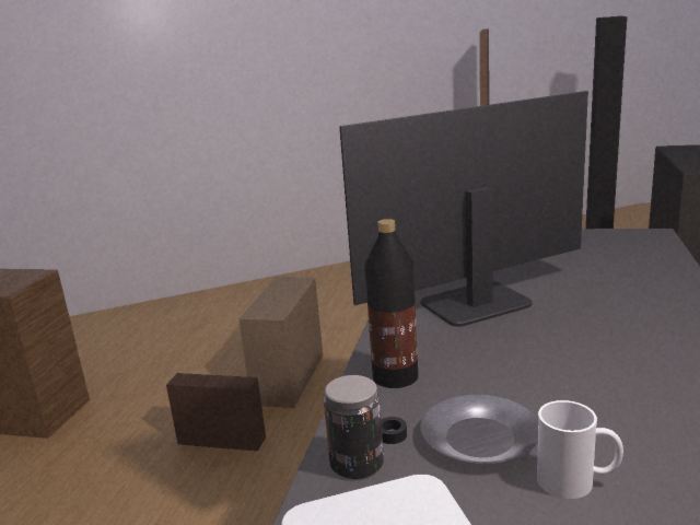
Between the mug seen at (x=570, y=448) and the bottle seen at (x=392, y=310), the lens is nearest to the mug.
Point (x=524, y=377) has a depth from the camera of 122 cm.
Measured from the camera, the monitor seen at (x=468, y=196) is 143 cm away.
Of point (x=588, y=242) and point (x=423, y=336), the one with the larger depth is point (x=588, y=242).
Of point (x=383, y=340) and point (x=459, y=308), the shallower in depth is point (x=383, y=340).
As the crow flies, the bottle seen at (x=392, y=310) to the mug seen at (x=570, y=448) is 40 cm.
